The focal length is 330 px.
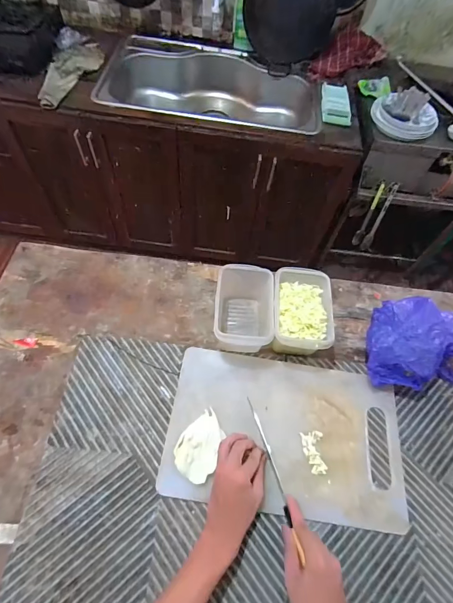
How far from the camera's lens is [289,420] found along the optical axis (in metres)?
0.587

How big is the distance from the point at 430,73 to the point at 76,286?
66.64 inches

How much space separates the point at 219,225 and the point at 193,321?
37.53 inches

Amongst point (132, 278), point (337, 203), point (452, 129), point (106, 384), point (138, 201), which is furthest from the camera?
point (138, 201)

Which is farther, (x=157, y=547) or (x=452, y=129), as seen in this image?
(x=452, y=129)

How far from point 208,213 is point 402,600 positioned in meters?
1.367

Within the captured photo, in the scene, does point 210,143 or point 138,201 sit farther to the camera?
point 138,201

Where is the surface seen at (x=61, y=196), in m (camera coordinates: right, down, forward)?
(-0.758, -0.484, 1.535)

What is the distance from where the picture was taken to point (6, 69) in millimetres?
1300

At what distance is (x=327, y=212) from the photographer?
143.5 centimetres

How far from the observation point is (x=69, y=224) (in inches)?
65.57

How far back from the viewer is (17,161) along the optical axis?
55.50 inches

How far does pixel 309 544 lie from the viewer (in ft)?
1.461

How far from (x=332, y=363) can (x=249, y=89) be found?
1.355 meters

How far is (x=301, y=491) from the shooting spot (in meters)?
0.536

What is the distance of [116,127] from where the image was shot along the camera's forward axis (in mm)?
1299

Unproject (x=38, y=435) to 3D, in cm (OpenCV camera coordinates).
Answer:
(-31.2, 22.3, 55.6)

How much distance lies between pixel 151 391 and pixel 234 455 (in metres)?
0.189

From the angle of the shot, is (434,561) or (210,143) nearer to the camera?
(434,561)

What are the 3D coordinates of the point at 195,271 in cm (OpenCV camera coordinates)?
(-6.8, -6.6, 74.7)

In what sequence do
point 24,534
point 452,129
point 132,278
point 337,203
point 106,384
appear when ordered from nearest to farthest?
point 24,534 < point 106,384 < point 132,278 < point 452,129 < point 337,203

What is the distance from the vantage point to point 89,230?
167.7cm

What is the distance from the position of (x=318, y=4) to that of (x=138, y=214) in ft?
3.543
